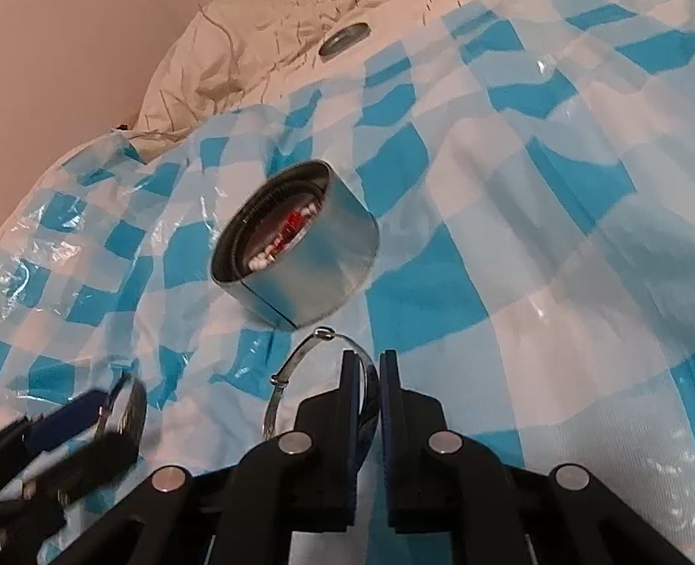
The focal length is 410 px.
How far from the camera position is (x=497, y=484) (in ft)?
0.209

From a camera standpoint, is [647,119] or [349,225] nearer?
[647,119]

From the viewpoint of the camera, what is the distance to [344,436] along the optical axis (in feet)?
0.278

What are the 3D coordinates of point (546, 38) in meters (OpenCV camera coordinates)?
(0.161, -0.199, 0.260)

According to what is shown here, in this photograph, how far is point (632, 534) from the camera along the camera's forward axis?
0.156 ft

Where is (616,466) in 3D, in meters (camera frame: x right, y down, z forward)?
(0.077, 0.055, 0.091)

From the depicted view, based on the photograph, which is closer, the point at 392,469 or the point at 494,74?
the point at 392,469

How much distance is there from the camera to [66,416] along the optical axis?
0.569 ft

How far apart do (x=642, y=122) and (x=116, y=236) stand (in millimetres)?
559

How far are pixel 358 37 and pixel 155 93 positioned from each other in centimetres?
45.3

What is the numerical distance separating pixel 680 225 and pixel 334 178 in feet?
0.574

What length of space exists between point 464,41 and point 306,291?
0.279 metres

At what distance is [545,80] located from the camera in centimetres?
21.9

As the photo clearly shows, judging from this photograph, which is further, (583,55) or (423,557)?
(583,55)

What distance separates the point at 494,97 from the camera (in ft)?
0.742

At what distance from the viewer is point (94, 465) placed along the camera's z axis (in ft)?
0.406

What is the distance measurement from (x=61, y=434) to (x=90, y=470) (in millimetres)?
76

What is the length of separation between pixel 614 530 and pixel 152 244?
0.423 metres

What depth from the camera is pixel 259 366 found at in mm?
237

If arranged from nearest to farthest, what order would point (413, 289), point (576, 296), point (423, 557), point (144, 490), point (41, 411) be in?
point (144, 490) → point (423, 557) → point (576, 296) → point (413, 289) → point (41, 411)

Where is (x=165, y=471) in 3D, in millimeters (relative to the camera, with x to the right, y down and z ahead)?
(-37, 39, 71)

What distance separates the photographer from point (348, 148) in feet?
1.043

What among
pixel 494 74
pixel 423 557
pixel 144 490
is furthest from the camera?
pixel 494 74
